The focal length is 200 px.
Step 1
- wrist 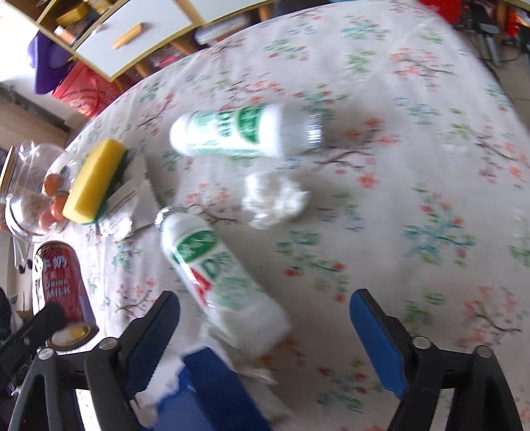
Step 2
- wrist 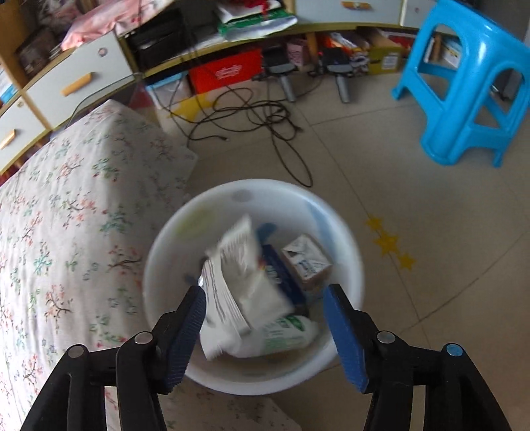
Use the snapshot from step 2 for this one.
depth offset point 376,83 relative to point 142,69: 147 mm
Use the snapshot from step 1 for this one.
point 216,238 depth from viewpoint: 141 mm
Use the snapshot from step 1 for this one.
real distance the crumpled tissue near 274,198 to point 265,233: 27 mm
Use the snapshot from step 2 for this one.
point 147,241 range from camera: 228 mm
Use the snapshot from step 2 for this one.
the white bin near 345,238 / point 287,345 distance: 115 mm
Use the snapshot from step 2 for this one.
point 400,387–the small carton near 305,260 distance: 181 mm
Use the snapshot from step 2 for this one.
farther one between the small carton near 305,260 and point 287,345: the small carton near 305,260
